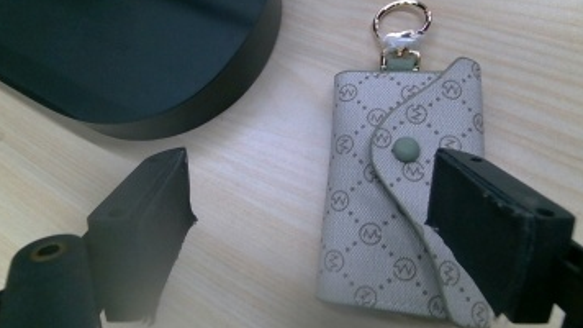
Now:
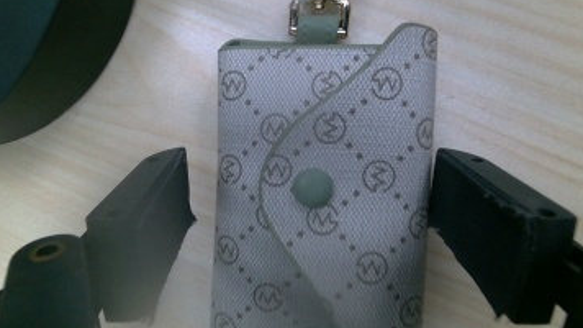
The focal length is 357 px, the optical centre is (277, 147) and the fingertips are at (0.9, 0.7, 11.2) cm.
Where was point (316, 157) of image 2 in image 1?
[408, 131]
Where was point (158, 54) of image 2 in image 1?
[286, 84]
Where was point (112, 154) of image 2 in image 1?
[244, 148]
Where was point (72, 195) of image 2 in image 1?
[210, 177]
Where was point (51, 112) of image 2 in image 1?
[204, 117]
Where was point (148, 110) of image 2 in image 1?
[275, 119]
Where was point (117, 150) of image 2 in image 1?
[248, 144]
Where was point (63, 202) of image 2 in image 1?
[203, 181]
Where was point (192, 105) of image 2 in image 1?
[307, 117]
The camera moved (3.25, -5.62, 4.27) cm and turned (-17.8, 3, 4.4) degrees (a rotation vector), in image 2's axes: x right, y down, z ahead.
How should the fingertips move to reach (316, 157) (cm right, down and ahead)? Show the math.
Match in image 1: (408, 131)
Lens distortion: small
With the camera's turn undone = (408, 131) rotated by (17.8, -3, -4.4) degrees = (389, 6)
Disparity in y = 6 − 157 = -151 px
Pixels from centre = 6 − 147 = -141 px
Depth = (focal length × move down − pixels from centre × move ahead) ÷ disparity = (357 × (-5.62) − (-141) × 4.27) ÷ (-151) = (-2006.34 − (-602.07)) ÷ (-151) = -1404.27 ÷ (-151) = 9.3 cm
Right of the camera = (x − centre x) × depth ÷ focal length = (316 − 277) × 9.3 ÷ 357 = 1.0 cm
Down from the camera = (y − centre y) × depth ÷ focal length = (157 − 147) × 9.3 ÷ 357 = 0.3 cm
From the fingertips = (right, down, depth) − fingertips = (1.0, 0.3, 9.3) − (0.9, 0.7, 11.2) = (0.1, -0.4, -1.9) cm
Would the fingertips close on that exact spot? yes
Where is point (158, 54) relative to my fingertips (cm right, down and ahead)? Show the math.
Match in image 1: (286, 84)
Lens distortion: small
With the camera's turn undone = (286, 84) rotated by (17.8, -3, -4.4) degrees = (257, -41)
Disparity in x = 257 − 158 = 99 px
Pixels from centre = 257 − 277 = -20 px
Depth = (focal length × move right − pixels from centre × move ahead) ÷ disparity = (357 × 3.25 − (-20) × 4.27) ÷ 99 = (1160.25 − (-85.4)) ÷ 99 = 1245.65 ÷ 99 = 12.6 cm
Right of the camera = (x − centre x) × depth ÷ focal length = (158 − 277) × 12.6 ÷ 357 = -4.2 cm
Down from the camera = (y − centre y) × depth ÷ focal length = (54 − 147) × 12.6 ÷ 357 = -3.3 cm
From the fingertips = (right, down, depth) − fingertips = (-4.2, -3.3, 12.6) − (0.9, 0.7, 11.2) = (-5.1, -4.0, 1.4) cm
Would the fingertips close on that exact spot? no
